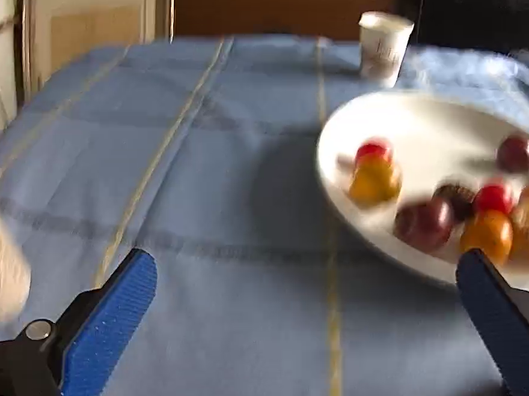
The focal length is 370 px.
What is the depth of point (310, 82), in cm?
48.8
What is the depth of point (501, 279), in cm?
8.5
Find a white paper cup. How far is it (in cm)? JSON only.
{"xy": [386, 35], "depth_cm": 45.2}
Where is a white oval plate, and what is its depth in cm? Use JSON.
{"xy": [439, 138], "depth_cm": 37.7}
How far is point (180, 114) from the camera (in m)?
0.395
